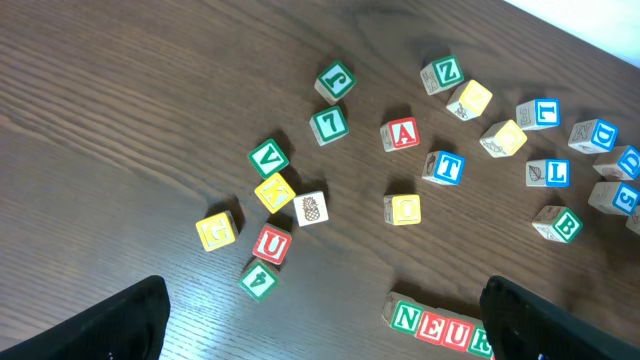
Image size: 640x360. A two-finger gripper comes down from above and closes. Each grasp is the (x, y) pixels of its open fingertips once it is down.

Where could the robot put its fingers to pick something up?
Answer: [[253, 183], [328, 194]]

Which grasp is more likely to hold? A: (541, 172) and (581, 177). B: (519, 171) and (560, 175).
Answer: B

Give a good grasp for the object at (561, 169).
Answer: [[532, 201], [545, 146]]

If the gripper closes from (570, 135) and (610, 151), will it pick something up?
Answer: No

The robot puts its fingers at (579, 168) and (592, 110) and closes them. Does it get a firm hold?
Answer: Yes

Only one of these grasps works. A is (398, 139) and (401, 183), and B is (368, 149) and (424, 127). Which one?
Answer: B

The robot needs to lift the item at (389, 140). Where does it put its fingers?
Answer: [[379, 168], [412, 105]]

